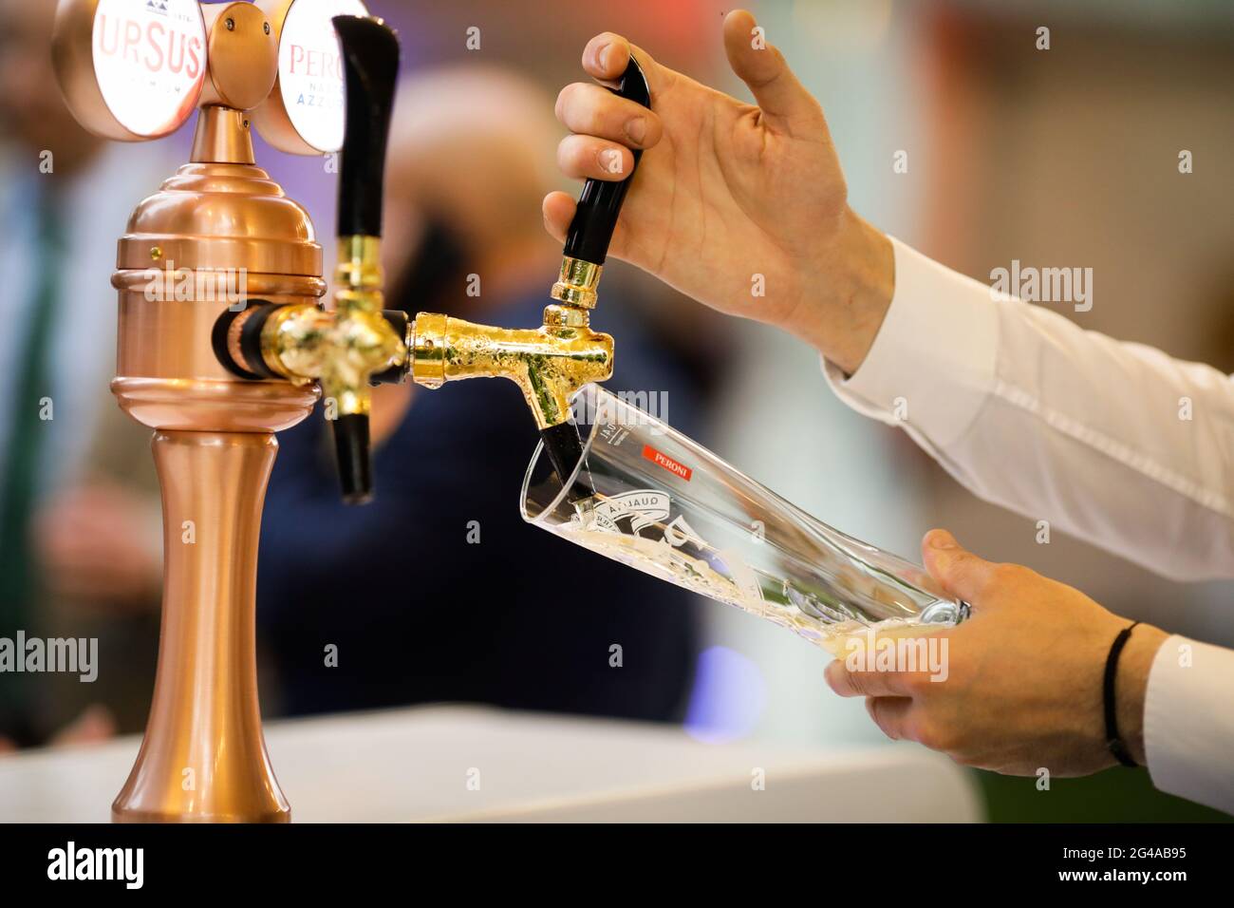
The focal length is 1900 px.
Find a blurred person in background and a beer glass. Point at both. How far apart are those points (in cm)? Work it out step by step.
Blurred person in background: pixel (465, 464), depth ≈ 185.7 cm
Beer glass: pixel (720, 530), depth ≈ 76.9 cm
Difference across the image ≈ 19.1 cm
Depth difference = 185.7 - 76.9 = 108.8 cm
Distance = sqrt(difference across the image^2 + depth difference^2) = sqrt(19.1^2 + 108.8^2) = 110.5 cm
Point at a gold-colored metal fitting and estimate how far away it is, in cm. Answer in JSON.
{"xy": [513, 358], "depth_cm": 74.0}
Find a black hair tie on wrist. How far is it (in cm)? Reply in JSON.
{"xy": [1113, 703], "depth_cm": 88.0}
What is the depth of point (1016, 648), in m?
0.85
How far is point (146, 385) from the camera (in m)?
0.71
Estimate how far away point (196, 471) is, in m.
0.72
